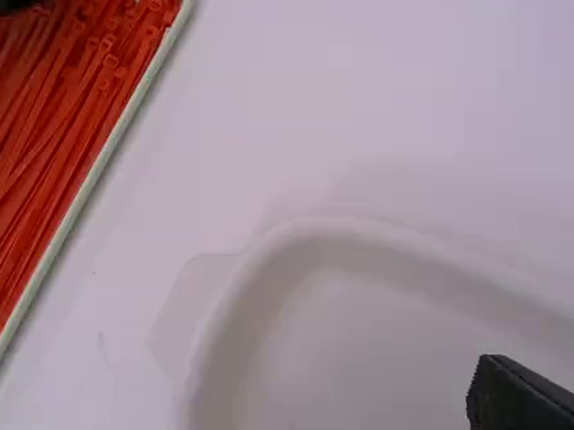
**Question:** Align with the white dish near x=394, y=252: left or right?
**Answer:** Right

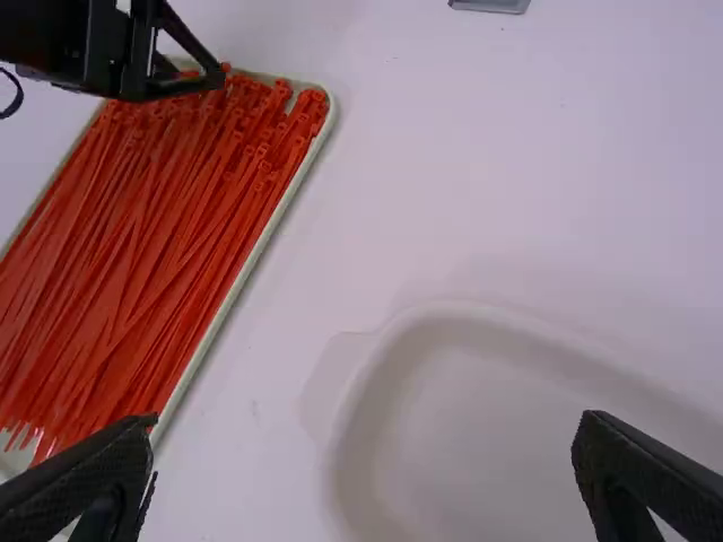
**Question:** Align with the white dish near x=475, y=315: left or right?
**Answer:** Right

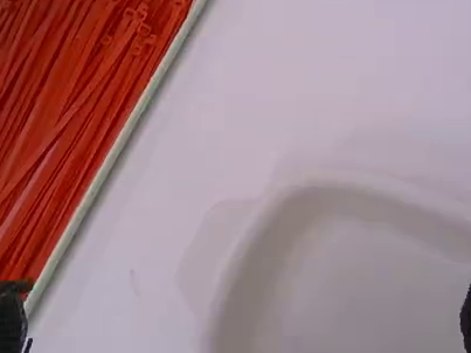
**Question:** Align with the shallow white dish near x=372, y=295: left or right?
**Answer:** Right

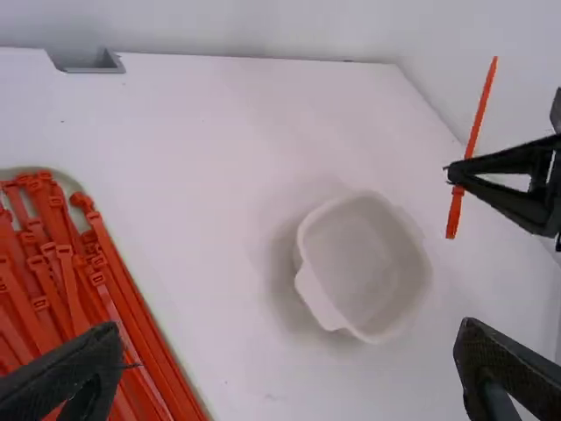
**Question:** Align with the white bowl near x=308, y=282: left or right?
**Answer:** Right

